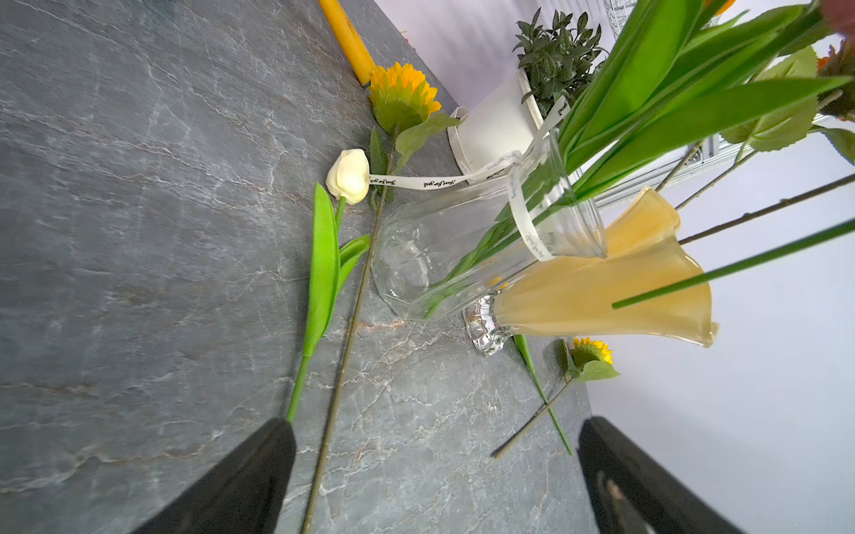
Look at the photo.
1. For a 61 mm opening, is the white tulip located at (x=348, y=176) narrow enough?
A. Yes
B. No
A. Yes
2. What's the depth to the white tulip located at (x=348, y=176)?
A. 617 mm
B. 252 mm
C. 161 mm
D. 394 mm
B. 252 mm
